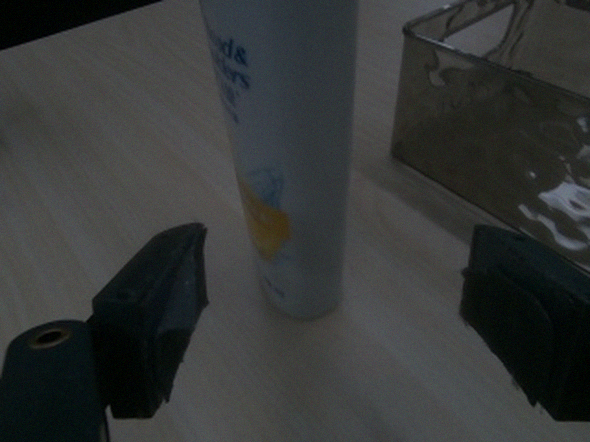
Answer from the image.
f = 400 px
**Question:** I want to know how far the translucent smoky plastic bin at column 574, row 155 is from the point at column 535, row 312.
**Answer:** Approx. 4.5 inches

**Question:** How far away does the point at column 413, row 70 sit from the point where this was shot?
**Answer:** Approx. 7.6 inches

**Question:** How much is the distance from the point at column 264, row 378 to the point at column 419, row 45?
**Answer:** Approx. 6.4 inches

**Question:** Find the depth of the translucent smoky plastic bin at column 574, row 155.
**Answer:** Approx. 6.1 inches

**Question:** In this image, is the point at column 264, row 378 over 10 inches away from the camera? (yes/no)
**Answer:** No

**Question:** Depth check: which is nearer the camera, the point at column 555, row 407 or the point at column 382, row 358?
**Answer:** The point at column 555, row 407

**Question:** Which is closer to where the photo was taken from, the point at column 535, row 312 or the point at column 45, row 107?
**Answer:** The point at column 535, row 312

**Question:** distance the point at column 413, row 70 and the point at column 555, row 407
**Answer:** Approx. 6.4 inches

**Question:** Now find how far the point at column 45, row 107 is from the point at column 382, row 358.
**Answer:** Approx. 12.0 inches

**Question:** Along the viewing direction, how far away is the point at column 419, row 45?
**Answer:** Approx. 7.2 inches

